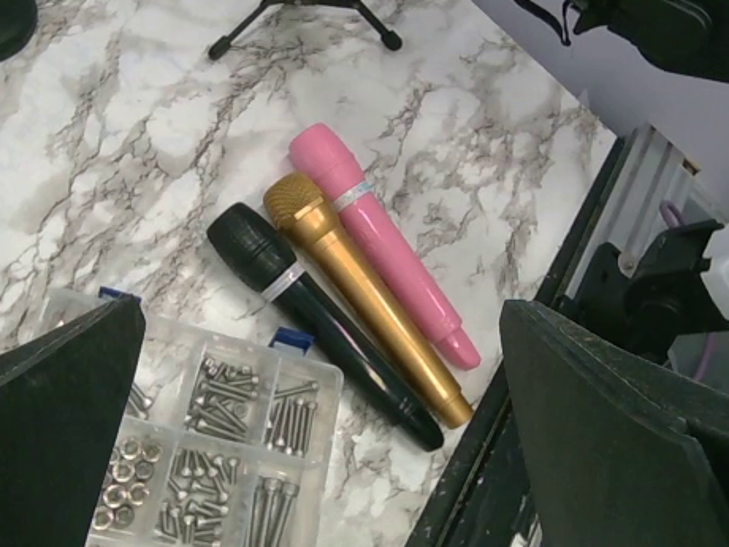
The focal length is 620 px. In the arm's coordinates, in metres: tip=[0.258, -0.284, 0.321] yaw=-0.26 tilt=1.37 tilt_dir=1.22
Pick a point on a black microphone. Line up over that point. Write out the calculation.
Black microphone: at (249, 246)
Where the gripper would land: (156, 466)
Offset right in the image ~ 0.040 m
Offset up in the image ~ 0.145 m
Image right, in the arm's axes = (cos(yaw), sin(yaw)) = (cos(-0.26), sin(-0.26)) = (0.966, -0.257)
Image up, in the arm's axes = (-sin(yaw), cos(yaw)) = (0.257, 0.966)
Move = offset right * image right + offset up * image up = 0.040 * (0.966, -0.257) + 0.145 * (0.257, 0.966) = (0.076, 0.130) m
Goal = tip + move = (0.258, -0.284) + (0.076, 0.130) = (0.334, -0.154) m
Length of the move = sqrt(0.076**2 + 0.130**2) = 0.151 m
Lined up to begin with (within 0.02 m)? 0.151 >= 0.02, so no
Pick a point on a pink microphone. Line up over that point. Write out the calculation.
Pink microphone: at (320, 156)
Where the gripper would land: (156, 466)
Offset right in the image ~ 0.091 m
Offset up in the image ~ 0.234 m
Image right, in the arm's axes = (cos(yaw), sin(yaw)) = (cos(-0.26), sin(-0.26)) = (0.966, -0.257)
Image up, in the arm's axes = (-sin(yaw), cos(yaw)) = (0.257, 0.966)
Move = offset right * image right + offset up * image up = 0.091 * (0.966, -0.257) + 0.234 * (0.257, 0.966) = (0.148, 0.203) m
Goal = tip + move = (0.258, -0.284) + (0.148, 0.203) = (0.406, -0.081) m
Length of the move = sqrt(0.148**2 + 0.203**2) = 0.251 m
Lined up to begin with (within 0.02 m)? 0.251 >= 0.02, so no
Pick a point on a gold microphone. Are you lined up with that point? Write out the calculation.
Gold microphone: at (300, 208)
Where the gripper would land: (156, 466)
Offset right in the image ~ 0.075 m
Offset up in the image ~ 0.181 m
Image right, in the arm's axes = (cos(yaw), sin(yaw)) = (cos(-0.26), sin(-0.26)) = (0.966, -0.257)
Image up, in the arm's axes = (-sin(yaw), cos(yaw)) = (0.257, 0.966)
Move = offset right * image right + offset up * image up = 0.075 * (0.966, -0.257) + 0.181 * (0.257, 0.966) = (0.119, 0.156) m
Goal = tip + move = (0.258, -0.284) + (0.119, 0.156) = (0.377, -0.128) m
Length of the move = sqrt(0.119**2 + 0.156**2) = 0.196 m
Lined up (within 0.02 m)? 0.196 >= 0.02, so no
